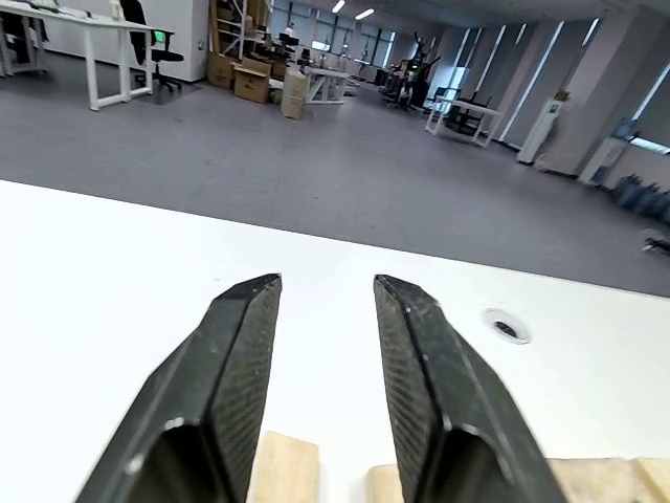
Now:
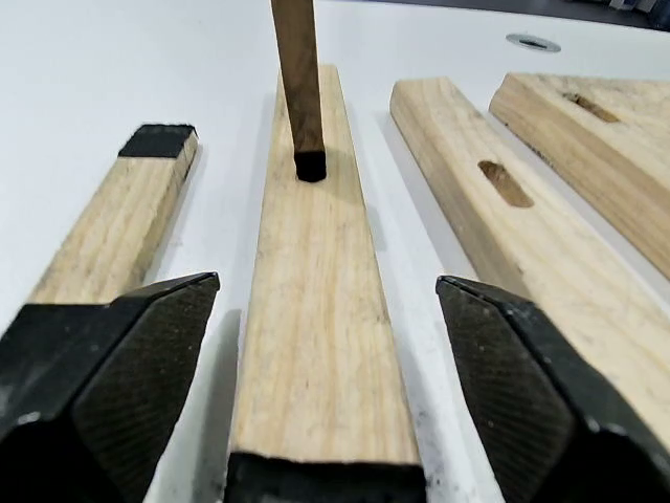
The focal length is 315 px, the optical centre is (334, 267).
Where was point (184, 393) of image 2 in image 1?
on the gripper
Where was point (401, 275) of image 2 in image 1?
out of view
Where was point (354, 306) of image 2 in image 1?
out of view
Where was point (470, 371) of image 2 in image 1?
on the gripper
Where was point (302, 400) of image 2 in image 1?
out of view
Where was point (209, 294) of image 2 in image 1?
on the gripper
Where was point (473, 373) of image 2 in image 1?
on the gripper
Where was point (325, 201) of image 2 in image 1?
out of view
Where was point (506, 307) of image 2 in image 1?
on the gripper
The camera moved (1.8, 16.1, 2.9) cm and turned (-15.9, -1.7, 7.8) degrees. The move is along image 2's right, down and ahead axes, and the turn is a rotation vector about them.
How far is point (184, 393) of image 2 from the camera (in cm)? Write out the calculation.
Same point in image 1: it moves with the camera, so can't triangulate
Depth by eye ≈ 8.2 cm
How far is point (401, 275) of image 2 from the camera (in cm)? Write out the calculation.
Same point in image 1: out of view, so can't triangulate
Depth by eye ≈ 12.6 cm
